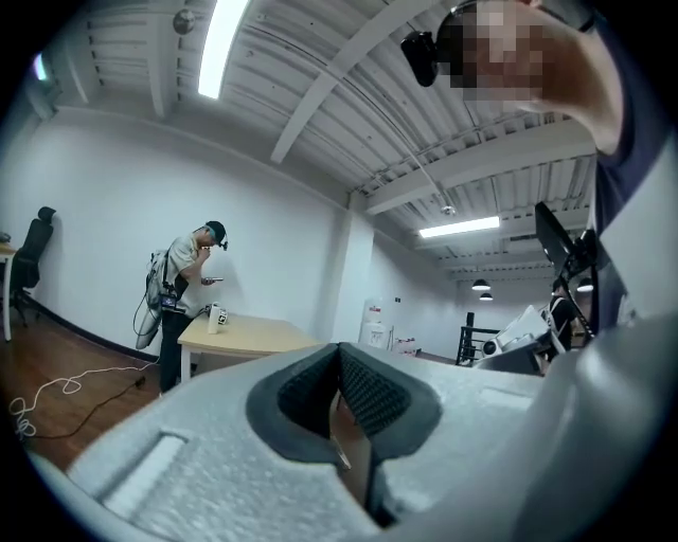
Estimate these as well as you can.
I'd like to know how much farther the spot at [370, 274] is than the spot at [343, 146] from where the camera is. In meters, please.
1.11 m
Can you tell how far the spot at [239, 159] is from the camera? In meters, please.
1.55 m
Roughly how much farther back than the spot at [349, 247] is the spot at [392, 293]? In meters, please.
0.93 m
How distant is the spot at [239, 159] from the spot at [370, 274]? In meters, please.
2.61 m
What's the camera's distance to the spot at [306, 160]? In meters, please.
2.01 m
